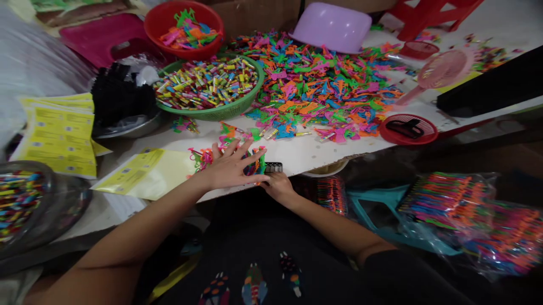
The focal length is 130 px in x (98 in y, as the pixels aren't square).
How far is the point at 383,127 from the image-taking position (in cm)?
41.8

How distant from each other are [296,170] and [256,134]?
0.209 m

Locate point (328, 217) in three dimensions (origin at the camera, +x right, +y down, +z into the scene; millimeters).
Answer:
(135, 186, 290)

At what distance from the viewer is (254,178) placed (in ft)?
0.844

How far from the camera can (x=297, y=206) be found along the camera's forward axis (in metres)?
0.309

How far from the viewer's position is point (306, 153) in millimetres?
434

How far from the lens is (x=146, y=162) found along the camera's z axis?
0.448 meters

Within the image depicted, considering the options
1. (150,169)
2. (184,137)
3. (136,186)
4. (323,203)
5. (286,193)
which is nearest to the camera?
(286,193)

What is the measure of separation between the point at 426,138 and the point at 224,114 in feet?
2.057

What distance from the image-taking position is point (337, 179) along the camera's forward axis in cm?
64.6

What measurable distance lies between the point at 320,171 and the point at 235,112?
0.513 metres

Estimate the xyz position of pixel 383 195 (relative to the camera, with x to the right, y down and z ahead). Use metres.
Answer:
(0.507, 0.242, 0.577)

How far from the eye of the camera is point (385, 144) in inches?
16.87

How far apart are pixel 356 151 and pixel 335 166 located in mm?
249

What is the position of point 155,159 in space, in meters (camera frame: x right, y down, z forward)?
(-0.372, 0.031, 0.454)

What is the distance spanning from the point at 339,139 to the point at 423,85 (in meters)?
0.285

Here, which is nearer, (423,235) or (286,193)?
(286,193)

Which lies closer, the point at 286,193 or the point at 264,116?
the point at 286,193

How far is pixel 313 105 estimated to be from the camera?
44.4 cm

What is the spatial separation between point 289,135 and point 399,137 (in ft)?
1.104

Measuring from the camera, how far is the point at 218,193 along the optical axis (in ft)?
1.290

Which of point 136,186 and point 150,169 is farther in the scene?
point 150,169

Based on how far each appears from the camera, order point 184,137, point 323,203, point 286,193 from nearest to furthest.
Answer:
point 286,193
point 184,137
point 323,203
